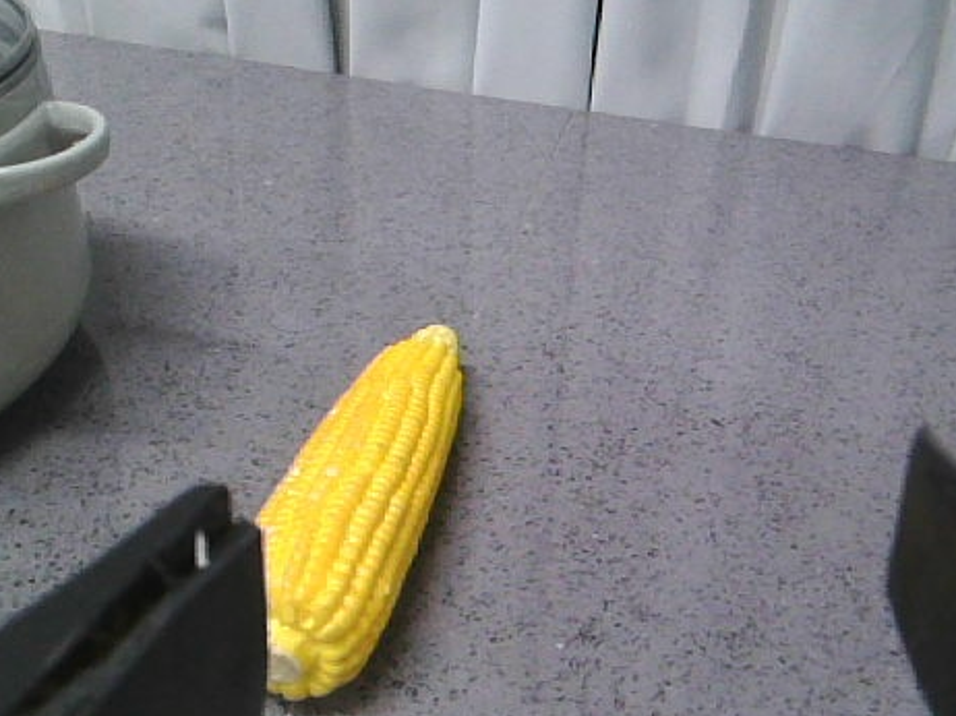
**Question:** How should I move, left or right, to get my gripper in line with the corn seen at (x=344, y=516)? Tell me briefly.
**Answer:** left

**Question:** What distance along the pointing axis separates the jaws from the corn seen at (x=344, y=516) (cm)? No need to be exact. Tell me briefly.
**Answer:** Roughly 17 centimeters ahead of the tips.

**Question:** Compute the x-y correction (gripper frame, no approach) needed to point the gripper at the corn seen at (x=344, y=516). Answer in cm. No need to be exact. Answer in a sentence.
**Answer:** The gripper should go 7 centimeters left and 11 centimeters down.

